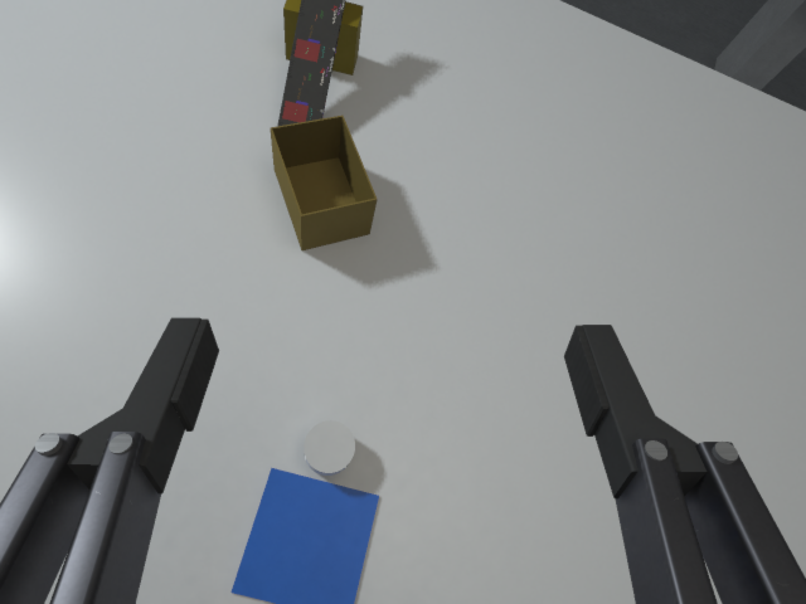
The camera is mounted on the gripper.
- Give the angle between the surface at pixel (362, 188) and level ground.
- Roughly 90°
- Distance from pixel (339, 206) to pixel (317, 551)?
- Roughly 11.0in
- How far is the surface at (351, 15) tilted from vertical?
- Roughly 89°
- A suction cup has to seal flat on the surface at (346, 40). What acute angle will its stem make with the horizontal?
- Roughly 0°
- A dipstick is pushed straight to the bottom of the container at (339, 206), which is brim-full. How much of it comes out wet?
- Roughly 2.4in
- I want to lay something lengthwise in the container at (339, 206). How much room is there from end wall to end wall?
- Roughly 3.7in
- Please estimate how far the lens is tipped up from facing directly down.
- Roughly 25°
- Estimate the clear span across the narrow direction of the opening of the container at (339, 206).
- Roughly 2.6in
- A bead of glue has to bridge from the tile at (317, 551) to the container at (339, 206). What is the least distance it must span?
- Roughly 7.8in
